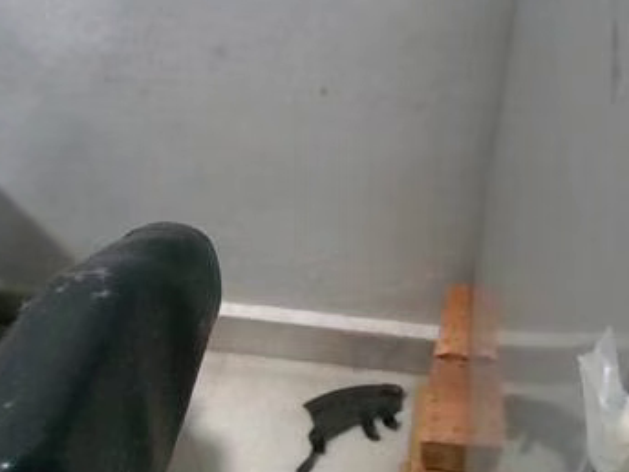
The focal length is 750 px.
Question: How far are the surface at (395, 119) and the surface at (456, 66) from each other, in mm?
Answer: About 83 mm, straight-line.

Question: Estimate the distance between the camera and the surface at (70, 68). Answer in mm.
Answer: Roughly 722 mm from the viewpoint.

Question: The surface at (70, 68) and the surface at (251, 128): distance, in mm?
Answer: approx 177 mm

